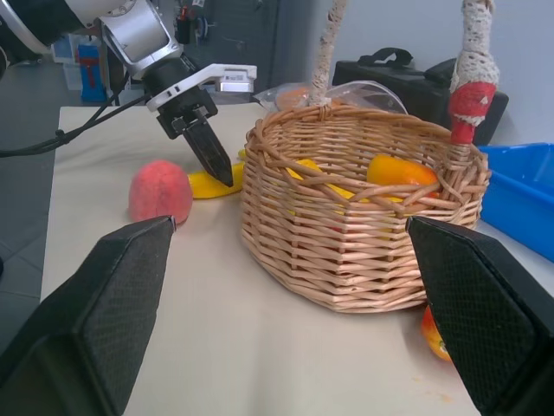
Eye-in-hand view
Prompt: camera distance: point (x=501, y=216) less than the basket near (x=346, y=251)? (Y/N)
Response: N

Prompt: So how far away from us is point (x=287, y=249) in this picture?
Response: About 9.7 inches from the camera.

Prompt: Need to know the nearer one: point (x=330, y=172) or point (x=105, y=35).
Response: Point (x=105, y=35), by the look of it.

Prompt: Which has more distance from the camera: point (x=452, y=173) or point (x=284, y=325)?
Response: Point (x=284, y=325) is further away.

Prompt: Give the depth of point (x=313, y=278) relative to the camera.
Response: It's 9.8 inches away.

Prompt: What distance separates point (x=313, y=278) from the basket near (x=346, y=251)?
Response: About 1.4 inches apart.

